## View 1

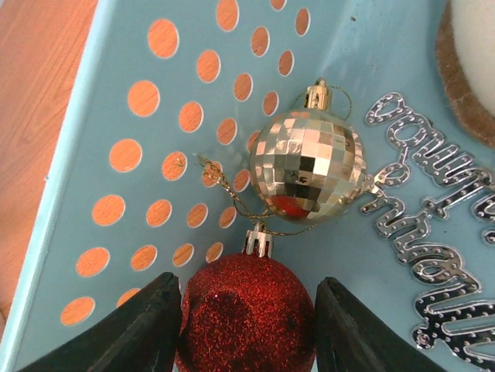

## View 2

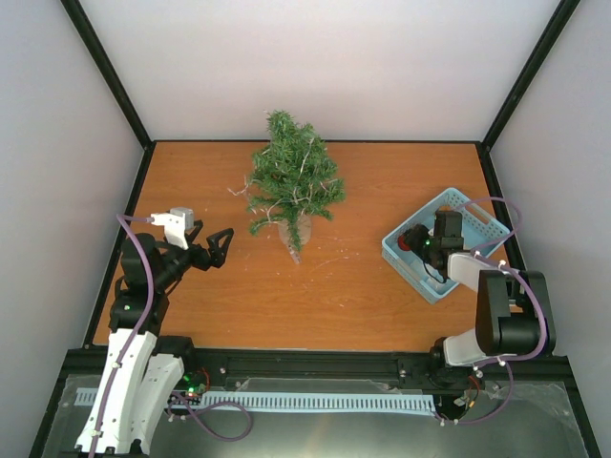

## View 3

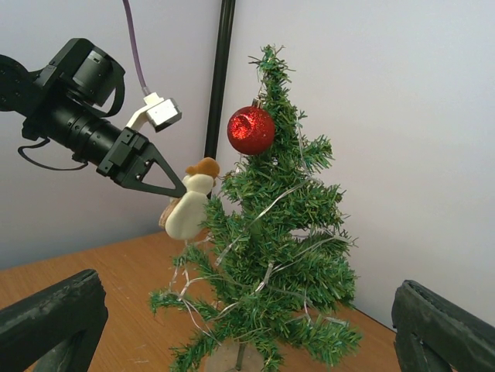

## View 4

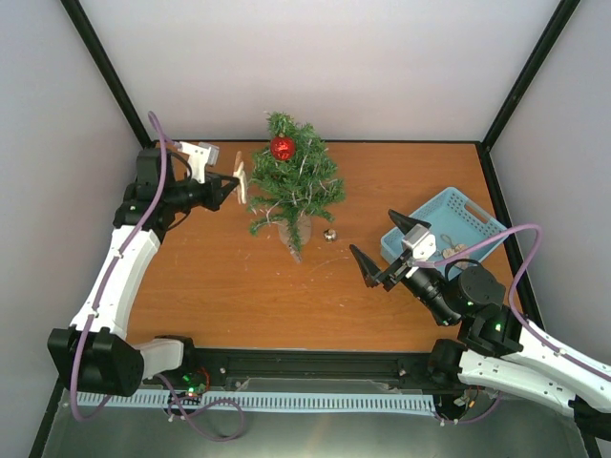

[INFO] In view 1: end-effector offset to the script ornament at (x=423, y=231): right 5.4 cm / up 1.6 cm / forward 0.8 cm
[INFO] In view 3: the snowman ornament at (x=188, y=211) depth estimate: 41.1 cm
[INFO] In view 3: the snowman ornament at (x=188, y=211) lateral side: left
